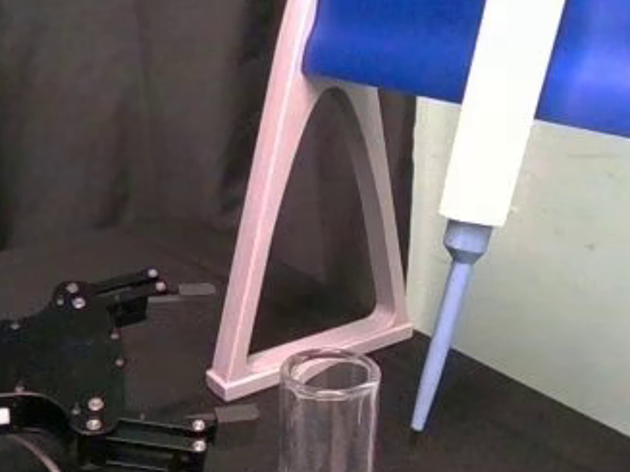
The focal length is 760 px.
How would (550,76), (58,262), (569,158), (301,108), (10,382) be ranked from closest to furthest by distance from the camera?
(10,382), (550,76), (301,108), (58,262), (569,158)

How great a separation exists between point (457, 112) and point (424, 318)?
26.6 cm

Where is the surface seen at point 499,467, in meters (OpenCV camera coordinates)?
(0.107, 0.134, 0.443)

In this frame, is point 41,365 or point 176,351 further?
point 176,351

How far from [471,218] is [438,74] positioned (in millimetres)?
87

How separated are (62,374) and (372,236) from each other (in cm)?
29.4

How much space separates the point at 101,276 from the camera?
0.663 metres

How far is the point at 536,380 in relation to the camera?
894 mm

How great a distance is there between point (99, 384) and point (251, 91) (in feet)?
1.805

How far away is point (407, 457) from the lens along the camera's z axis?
0.447 m

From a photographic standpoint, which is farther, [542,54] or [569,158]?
[569,158]

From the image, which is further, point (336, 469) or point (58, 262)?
point (58, 262)

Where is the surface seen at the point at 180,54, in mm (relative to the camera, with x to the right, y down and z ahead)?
(-136, -182, 763)

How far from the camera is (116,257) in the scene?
0.705m

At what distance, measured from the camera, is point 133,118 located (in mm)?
762

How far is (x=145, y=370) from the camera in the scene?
20.45 inches

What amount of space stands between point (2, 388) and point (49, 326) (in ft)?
0.127

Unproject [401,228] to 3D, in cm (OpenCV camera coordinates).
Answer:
(10.3, -0.9, 92.3)

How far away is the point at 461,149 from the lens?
1.042 feet

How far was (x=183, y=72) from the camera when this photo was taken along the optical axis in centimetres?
77.1

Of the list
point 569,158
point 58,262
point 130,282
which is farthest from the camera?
point 569,158

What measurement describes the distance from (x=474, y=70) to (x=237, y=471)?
0.833ft

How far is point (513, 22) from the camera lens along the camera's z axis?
0.302 metres
